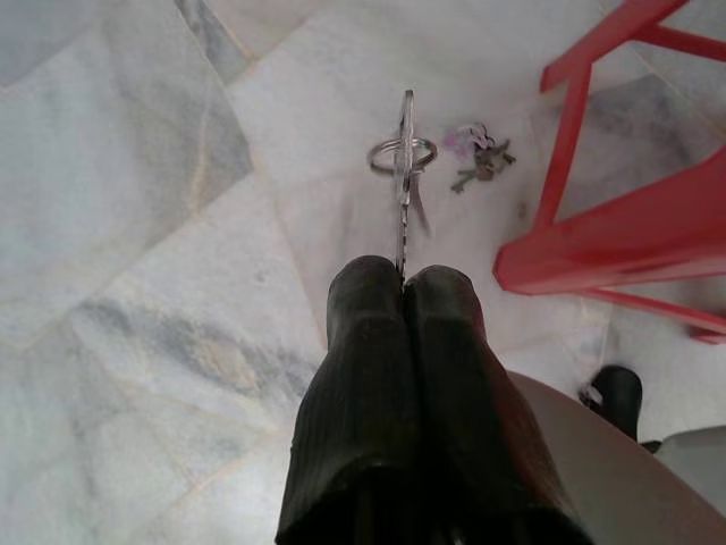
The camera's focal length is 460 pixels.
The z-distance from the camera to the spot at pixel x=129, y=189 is 0.676 m.
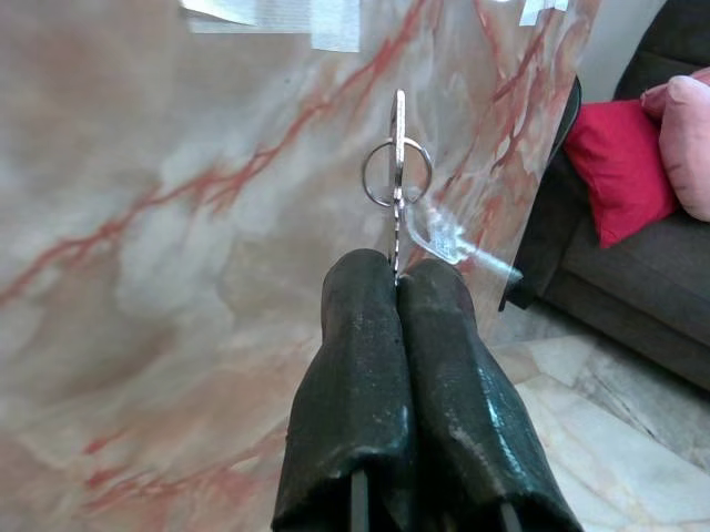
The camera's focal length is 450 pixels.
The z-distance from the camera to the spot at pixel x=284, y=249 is 0.255 m.
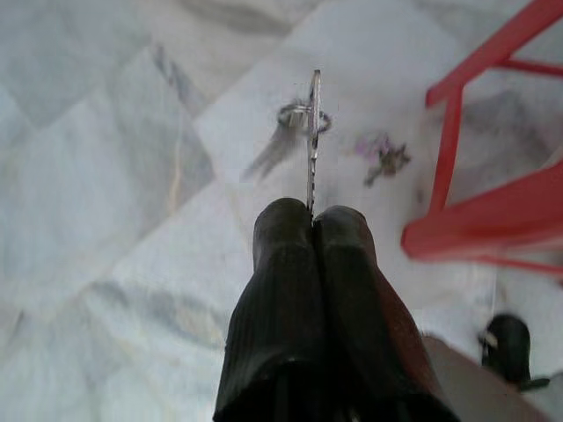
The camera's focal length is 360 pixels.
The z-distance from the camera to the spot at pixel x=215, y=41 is 0.733 m.
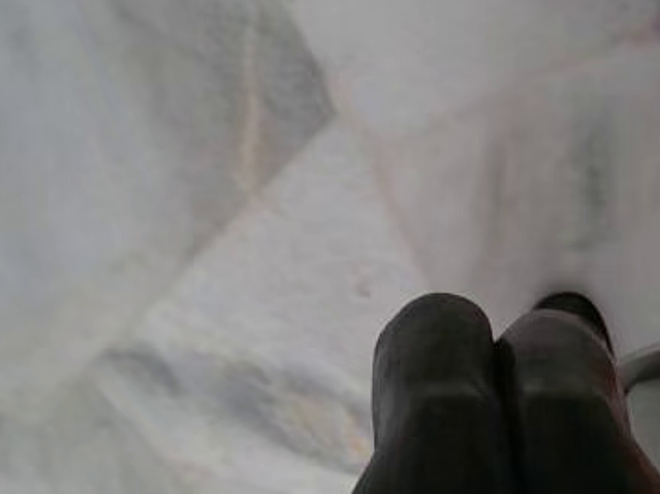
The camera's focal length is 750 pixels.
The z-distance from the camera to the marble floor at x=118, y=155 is 0.748 m.
